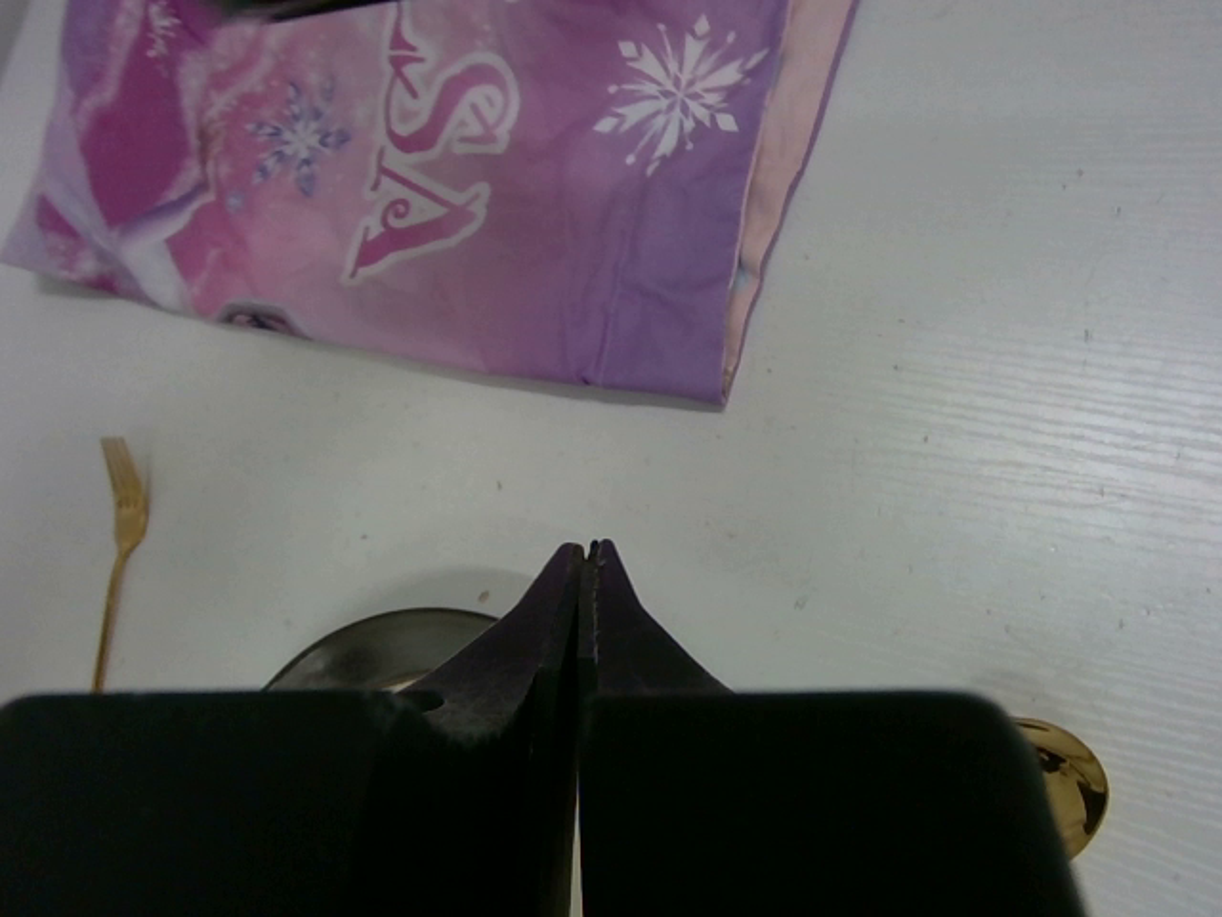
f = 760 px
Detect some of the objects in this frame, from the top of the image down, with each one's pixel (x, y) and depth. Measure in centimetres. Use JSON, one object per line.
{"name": "gold fork", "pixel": [130, 497], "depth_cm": 40.0}
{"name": "metal bowl", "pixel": [392, 650], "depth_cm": 29.1}

